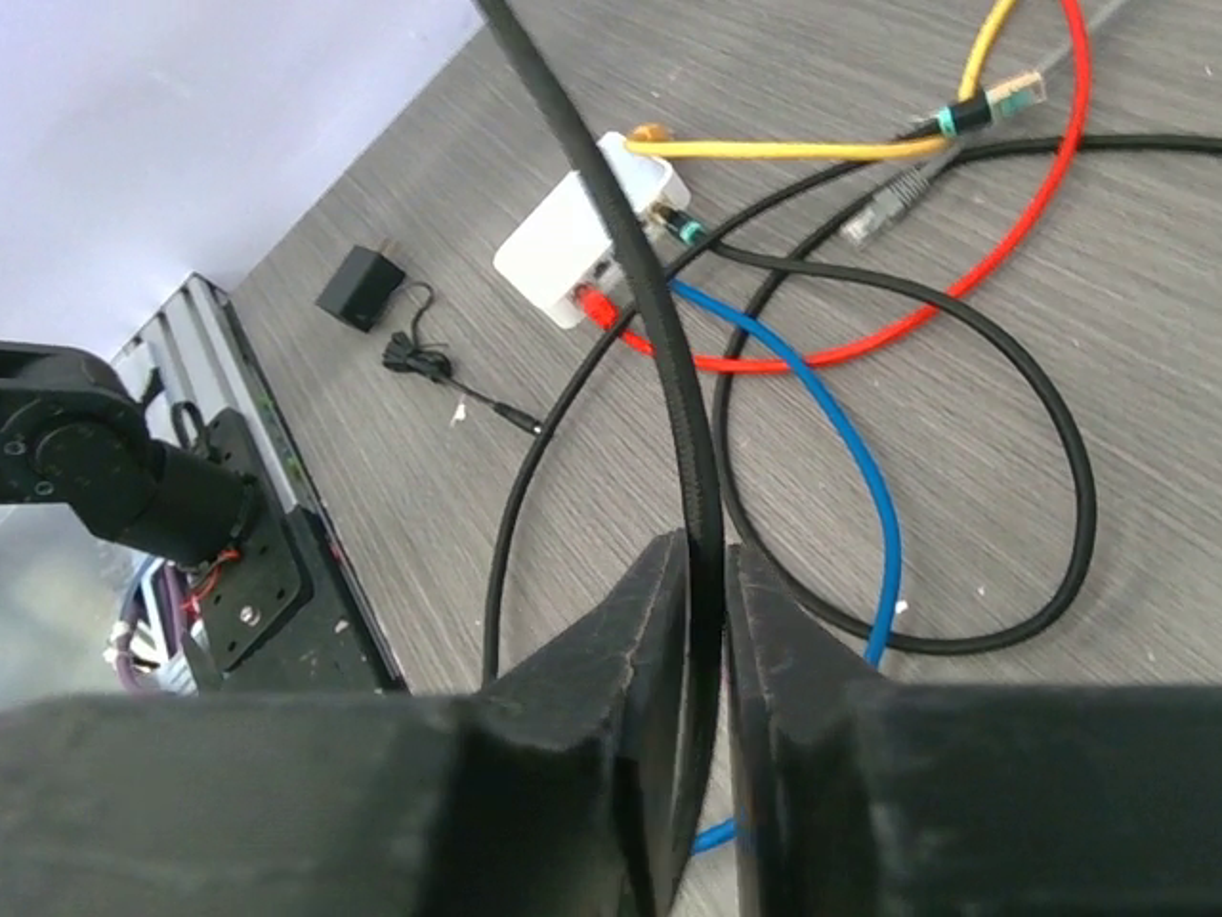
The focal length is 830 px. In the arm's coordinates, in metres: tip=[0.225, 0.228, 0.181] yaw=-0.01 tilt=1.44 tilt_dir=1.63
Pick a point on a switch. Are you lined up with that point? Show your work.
Switch: pixel (558, 245)
Going straight down, the gripper lands at: (928, 740)
Error right in the picture ≈ -0.159 m
Error up in the picture ≈ 0.269 m
Picture right, in the arm's axes = (cos(yaw), sin(yaw)) = (cos(-0.01), sin(-0.01)) = (1.000, -0.010)
Picture up, in the arm's axes = (-sin(yaw), cos(yaw)) = (0.010, 1.000)
Move = error right × picture right + error up × picture up = -0.159 × (1.000, -0.010) + 0.269 × (0.010, 1.000) = (-0.156, 0.271) m
Goal = tip + move = (0.225, 0.228) + (-0.156, 0.271) = (0.069, 0.499) m
Distance to move = √((-0.156)² + 0.271²) = 0.313 m
Lined up (within 0.02 m)? 0.313 ≥ 0.02, so no
